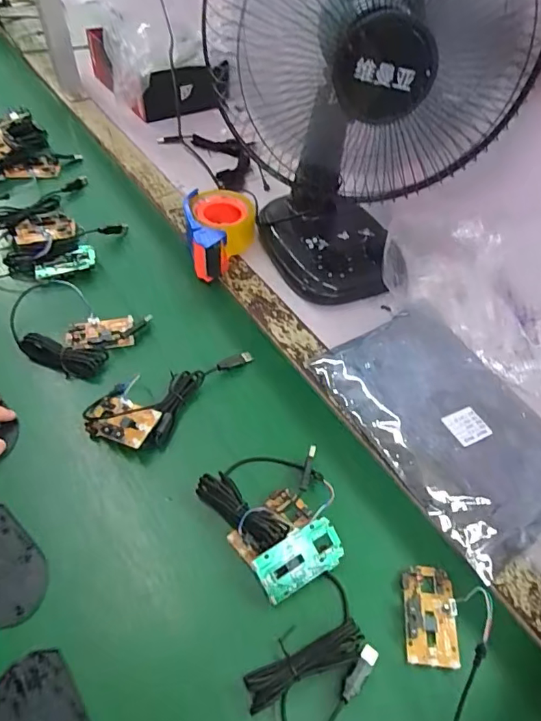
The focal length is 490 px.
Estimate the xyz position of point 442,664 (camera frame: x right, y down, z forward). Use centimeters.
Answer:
(14.5, 25.5, 40.6)

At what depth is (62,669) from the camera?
0.40 m

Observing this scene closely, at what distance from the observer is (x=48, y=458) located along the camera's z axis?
515mm

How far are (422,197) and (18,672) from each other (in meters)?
0.62

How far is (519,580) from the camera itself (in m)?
0.45

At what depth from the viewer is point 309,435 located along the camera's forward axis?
1.766 ft

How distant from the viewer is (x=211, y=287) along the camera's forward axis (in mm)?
685

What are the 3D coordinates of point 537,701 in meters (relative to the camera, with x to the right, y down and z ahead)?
(0.219, 0.279, 0.393)

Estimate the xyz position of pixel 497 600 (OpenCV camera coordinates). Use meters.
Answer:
(0.207, 0.219, 0.438)

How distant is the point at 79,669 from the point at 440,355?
1.610 feet

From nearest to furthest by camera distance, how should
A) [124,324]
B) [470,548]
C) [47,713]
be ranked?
[47,713]
[470,548]
[124,324]

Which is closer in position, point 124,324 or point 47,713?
point 47,713

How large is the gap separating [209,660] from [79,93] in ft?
3.63

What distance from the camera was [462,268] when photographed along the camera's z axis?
0.61 m

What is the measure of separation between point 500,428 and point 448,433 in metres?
0.07

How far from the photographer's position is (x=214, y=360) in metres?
0.59

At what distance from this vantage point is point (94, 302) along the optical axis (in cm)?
66.4

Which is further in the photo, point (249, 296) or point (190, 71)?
point (190, 71)

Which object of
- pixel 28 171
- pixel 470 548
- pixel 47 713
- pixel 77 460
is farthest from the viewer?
pixel 28 171

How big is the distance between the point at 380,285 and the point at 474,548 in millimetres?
363

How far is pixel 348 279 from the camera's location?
65.8 centimetres

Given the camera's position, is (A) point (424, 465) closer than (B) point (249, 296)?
Yes

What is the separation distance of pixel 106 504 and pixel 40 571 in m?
0.08
